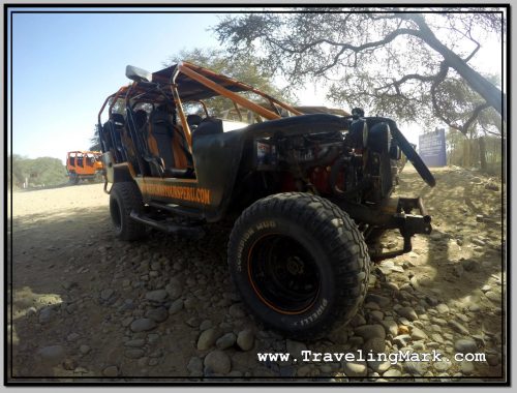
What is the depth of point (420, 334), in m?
2.295
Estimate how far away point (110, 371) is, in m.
2.145
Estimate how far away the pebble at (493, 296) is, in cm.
281.8
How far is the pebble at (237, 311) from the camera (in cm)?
261.7
